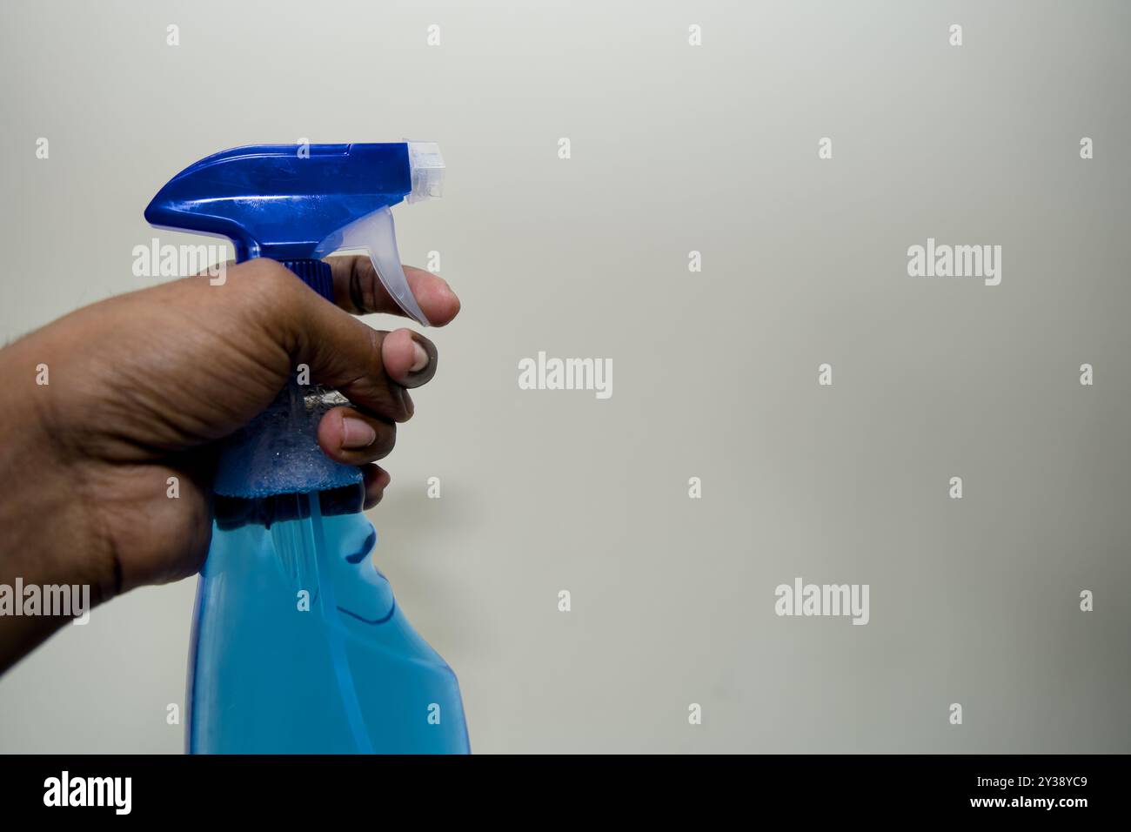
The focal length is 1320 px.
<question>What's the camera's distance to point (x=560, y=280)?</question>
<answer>60.3 centimetres</answer>
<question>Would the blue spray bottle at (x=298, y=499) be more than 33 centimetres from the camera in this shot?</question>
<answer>yes</answer>
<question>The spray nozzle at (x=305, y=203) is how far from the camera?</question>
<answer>42.0 centimetres</answer>
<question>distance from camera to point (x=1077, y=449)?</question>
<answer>64.4 centimetres</answer>
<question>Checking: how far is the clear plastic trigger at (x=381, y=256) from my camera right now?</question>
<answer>43.6 centimetres</answer>
